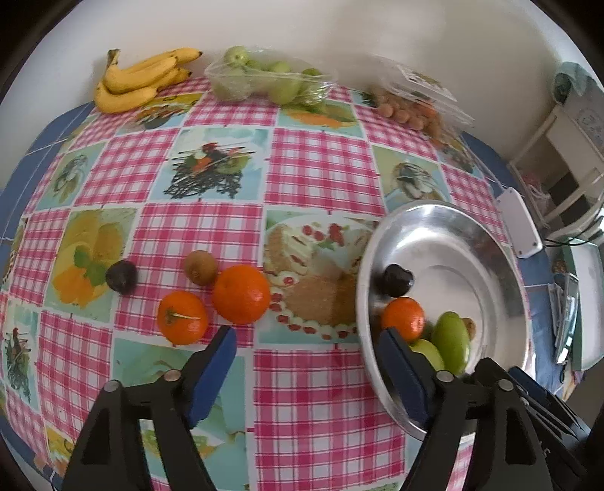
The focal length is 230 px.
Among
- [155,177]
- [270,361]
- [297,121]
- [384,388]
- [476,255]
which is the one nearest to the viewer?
[384,388]

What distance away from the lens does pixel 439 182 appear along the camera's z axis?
0.886 feet

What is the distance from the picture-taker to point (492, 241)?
0.687 feet

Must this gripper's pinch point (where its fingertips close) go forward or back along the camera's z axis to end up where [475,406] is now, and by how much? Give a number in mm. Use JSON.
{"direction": "back", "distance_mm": 76}

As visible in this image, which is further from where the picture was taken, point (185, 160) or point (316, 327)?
point (185, 160)

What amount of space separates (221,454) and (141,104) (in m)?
0.48

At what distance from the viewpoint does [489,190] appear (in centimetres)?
30.2

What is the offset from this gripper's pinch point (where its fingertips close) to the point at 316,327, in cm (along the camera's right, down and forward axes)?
(0.8, 1.2, 4.1)

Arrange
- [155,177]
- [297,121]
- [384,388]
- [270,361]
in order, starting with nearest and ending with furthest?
[384,388]
[270,361]
[155,177]
[297,121]

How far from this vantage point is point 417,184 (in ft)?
0.84

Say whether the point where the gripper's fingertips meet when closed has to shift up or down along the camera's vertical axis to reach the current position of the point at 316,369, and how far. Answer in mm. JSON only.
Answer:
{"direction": "down", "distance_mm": 42}

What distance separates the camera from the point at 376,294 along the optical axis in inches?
7.31

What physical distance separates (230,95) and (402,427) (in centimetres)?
40.5

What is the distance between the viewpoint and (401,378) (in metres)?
0.08

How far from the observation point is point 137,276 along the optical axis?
0.510 ft

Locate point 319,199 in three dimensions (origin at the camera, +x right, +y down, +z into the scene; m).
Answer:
(0.013, -0.064, 0.218)

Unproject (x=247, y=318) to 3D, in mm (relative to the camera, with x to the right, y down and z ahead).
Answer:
(-38, 34, 144)

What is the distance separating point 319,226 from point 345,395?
144 mm

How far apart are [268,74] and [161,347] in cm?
32.6

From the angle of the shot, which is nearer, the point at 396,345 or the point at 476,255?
the point at 396,345

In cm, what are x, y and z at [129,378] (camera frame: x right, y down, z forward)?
(-13.8, 8.8, 12.6)

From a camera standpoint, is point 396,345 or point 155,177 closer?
point 396,345

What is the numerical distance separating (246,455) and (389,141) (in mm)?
384

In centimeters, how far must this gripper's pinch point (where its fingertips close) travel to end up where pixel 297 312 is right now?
4.4

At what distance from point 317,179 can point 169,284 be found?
17.3cm

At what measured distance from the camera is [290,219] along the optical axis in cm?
20.3

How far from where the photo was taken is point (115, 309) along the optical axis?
0.473ft
